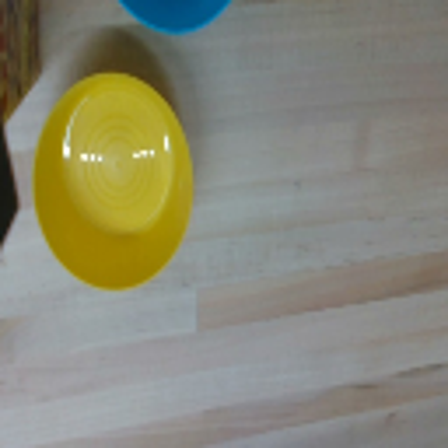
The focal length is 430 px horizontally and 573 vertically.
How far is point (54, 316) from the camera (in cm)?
38.4
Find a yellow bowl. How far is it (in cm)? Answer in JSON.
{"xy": [113, 173], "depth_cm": 34.8}
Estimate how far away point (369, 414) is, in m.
0.50
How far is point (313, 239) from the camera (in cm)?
41.4
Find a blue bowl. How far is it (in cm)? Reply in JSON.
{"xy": [166, 15], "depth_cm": 30.2}
